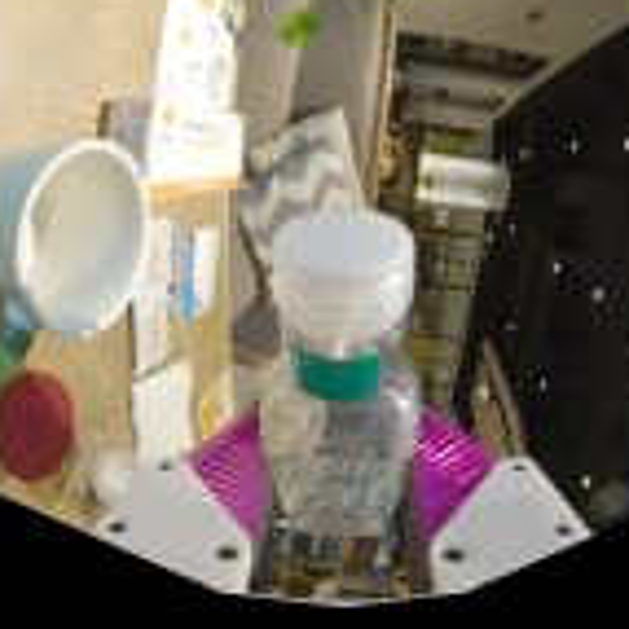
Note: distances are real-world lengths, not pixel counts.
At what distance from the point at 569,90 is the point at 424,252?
3615 millimetres

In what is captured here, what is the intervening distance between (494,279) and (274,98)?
16.587ft

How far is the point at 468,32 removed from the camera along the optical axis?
239.9 cm

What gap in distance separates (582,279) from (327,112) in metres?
3.062

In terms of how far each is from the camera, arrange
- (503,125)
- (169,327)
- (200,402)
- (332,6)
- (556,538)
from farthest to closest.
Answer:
(503,125) → (332,6) → (200,402) → (169,327) → (556,538)

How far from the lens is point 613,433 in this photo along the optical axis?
2.202 metres

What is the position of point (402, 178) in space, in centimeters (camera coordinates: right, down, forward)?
(103.4, -159.8, 426.3)

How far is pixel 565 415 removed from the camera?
10.075ft

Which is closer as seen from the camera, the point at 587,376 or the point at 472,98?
the point at 587,376

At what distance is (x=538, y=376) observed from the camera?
3.802 metres

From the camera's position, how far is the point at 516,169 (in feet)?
14.477

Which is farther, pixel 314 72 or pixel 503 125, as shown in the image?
pixel 503 125

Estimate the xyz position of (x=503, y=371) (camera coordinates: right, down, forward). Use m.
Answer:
(2.553, 0.857, 4.796)

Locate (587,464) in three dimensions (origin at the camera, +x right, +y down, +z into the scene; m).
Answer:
(2.268, 1.405, 2.486)

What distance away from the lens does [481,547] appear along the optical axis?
68 millimetres

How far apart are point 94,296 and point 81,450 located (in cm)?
18.2

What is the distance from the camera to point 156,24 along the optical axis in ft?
0.768

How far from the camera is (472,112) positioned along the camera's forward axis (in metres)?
4.986

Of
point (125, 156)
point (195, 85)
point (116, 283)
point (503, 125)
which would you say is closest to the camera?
point (125, 156)

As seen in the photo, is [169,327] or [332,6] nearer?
[169,327]

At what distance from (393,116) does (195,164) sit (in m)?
3.746

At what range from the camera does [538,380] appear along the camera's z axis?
3.775 meters

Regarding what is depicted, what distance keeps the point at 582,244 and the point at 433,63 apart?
105.03 inches
